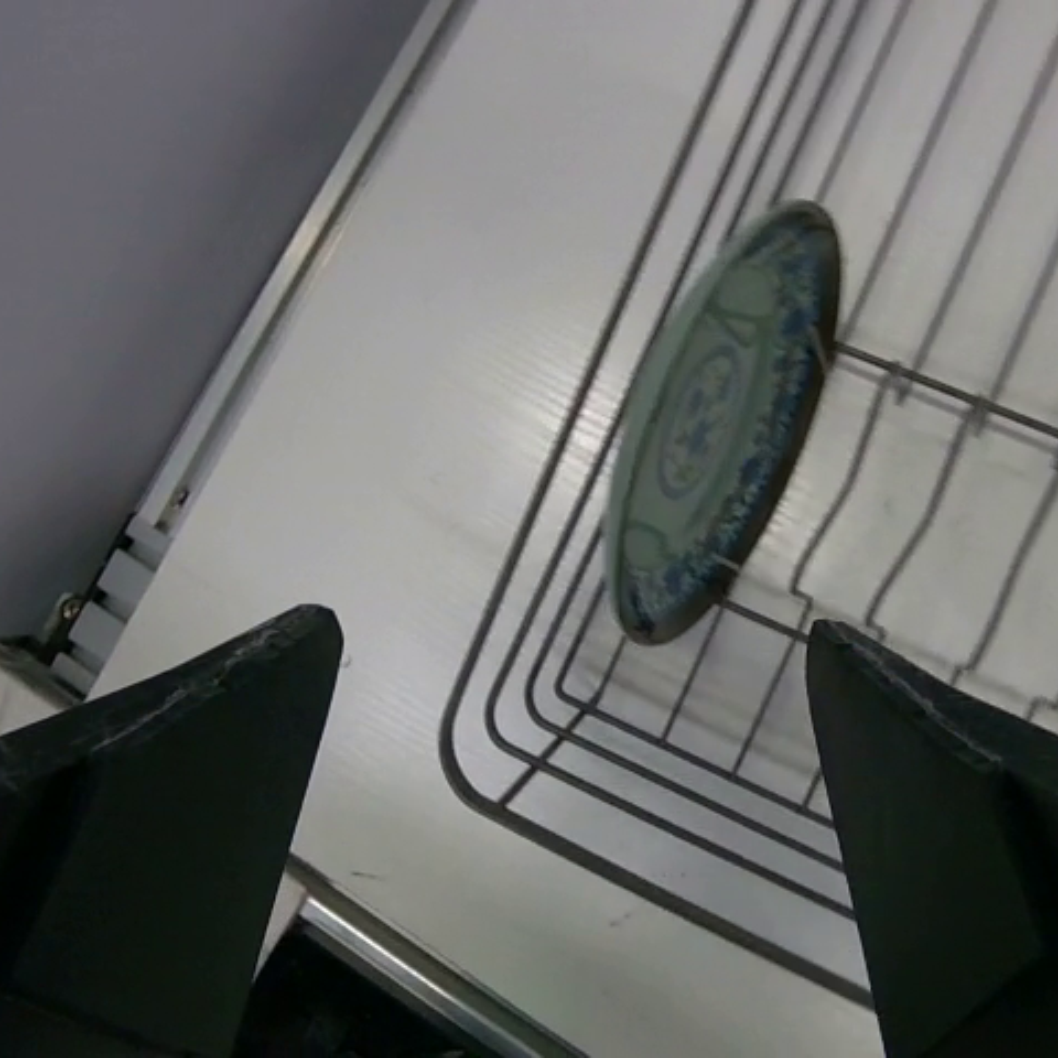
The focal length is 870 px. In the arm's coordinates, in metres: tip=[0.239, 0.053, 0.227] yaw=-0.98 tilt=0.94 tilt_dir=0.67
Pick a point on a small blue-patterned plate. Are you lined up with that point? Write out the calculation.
Small blue-patterned plate: at (726, 386)
Spot straight below the gripper: (626, 612)
Gap right in the picture ~ 0.033 m
Gap up in the picture ~ 0.076 m
Picture right, in the arm's axes = (cos(yaw), sin(yaw)) = (cos(-0.98), sin(-0.98)) = (0.557, -0.830)
Picture up, in the arm's axes = (-sin(yaw), cos(yaw)) = (0.830, 0.557)
Move = gap right * picture right + gap up * picture up = 0.033 * (0.557, -0.830) + 0.076 * (0.830, 0.557) = (0.081, 0.015) m
Goal = tip + move = (0.239, 0.053) + (0.081, 0.015) = (0.320, 0.068) m
Distance to move = sqrt(0.081**2 + 0.015**2) = 0.082 m
Lined up (within 0.02 m)? 0.082 >= 0.02, so no
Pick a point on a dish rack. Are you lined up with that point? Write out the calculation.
Dish rack: at (1050, 486)
Spot straight below the gripper: (626, 612)
Gap right in the picture ~ 0.163 m
Gap up in the picture ~ 0.049 m
Picture right, in the arm's axes = (cos(yaw), sin(yaw)) = (cos(-0.98), sin(-0.98)) = (0.557, -0.830)
Picture up, in the arm's axes = (-sin(yaw), cos(yaw)) = (0.830, 0.557)
Move = gap right * picture right + gap up * picture up = 0.163 * (0.557, -0.830) + 0.049 * (0.830, 0.557) = (0.131, -0.108) m
Goal = tip + move = (0.239, 0.053) + (0.131, -0.108) = (0.370, -0.055) m
Distance to move = sqrt(0.131**2 + (-0.108)**2) = 0.170 m
Lined up (within 0.02 m)? 0.170 >= 0.02, so no
